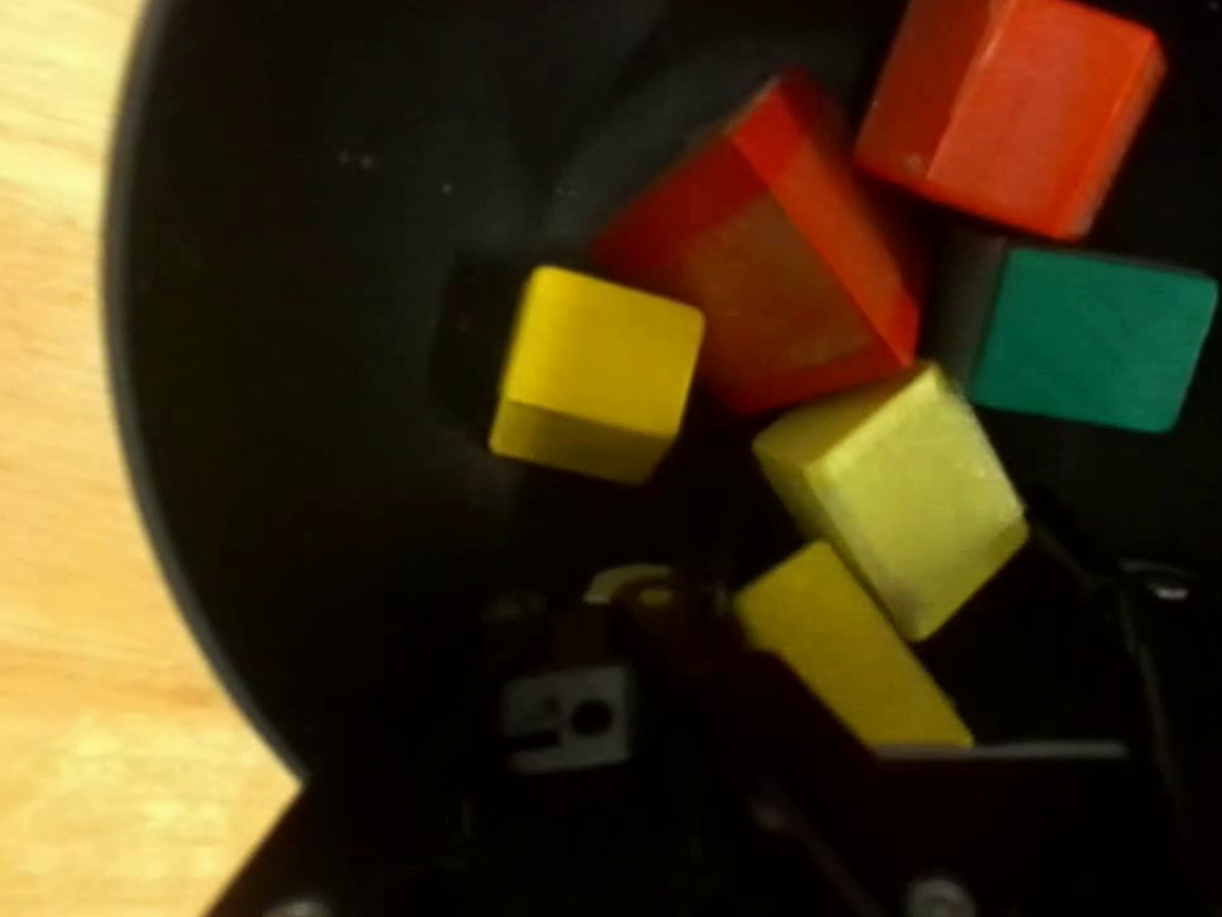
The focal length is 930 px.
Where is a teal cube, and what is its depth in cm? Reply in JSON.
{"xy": [1097, 320], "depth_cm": 11.7}
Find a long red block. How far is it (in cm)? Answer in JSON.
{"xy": [758, 237], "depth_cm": 12.2}
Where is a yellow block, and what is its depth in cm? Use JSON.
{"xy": [605, 339], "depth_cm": 12.4}
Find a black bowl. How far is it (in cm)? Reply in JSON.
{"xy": [368, 144], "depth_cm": 12.2}
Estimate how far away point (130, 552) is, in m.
0.158
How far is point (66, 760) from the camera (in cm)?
16.6
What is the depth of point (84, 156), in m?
0.142
